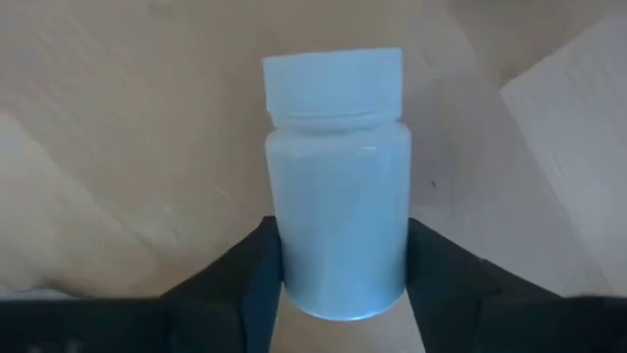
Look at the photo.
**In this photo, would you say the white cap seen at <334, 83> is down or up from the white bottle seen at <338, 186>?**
up

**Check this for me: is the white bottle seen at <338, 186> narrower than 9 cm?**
yes

